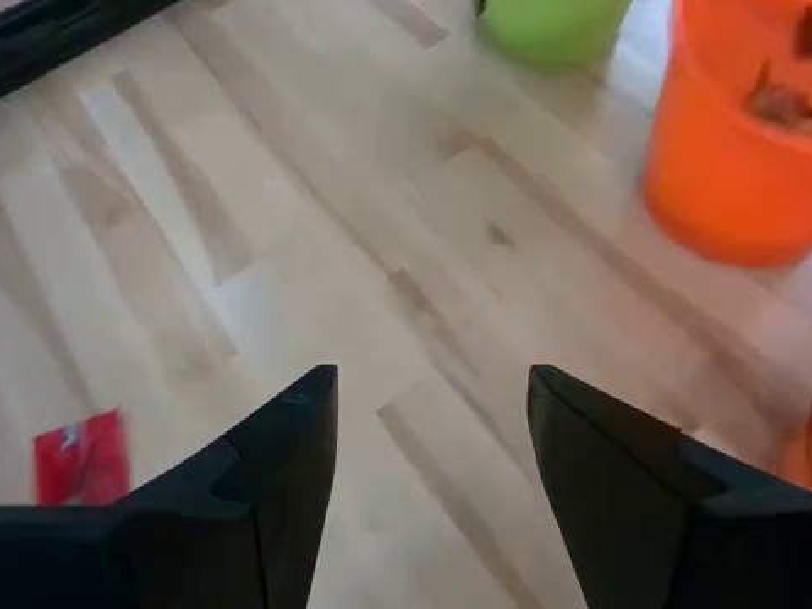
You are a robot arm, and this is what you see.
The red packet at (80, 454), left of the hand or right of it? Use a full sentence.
To line up with the red packet at (80, 454), the gripper must shift left.

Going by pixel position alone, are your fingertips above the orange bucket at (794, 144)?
Nope.

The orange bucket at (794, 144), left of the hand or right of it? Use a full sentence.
To line up with the orange bucket at (794, 144), the gripper must shift right.

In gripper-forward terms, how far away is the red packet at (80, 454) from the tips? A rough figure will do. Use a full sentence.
Depth-wise, along the approach, the red packet at (80, 454) lies in front of the fingers by 7 inches.

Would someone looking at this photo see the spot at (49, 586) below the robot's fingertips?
Yep.

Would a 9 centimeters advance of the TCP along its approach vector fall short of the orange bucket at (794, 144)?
Yep.

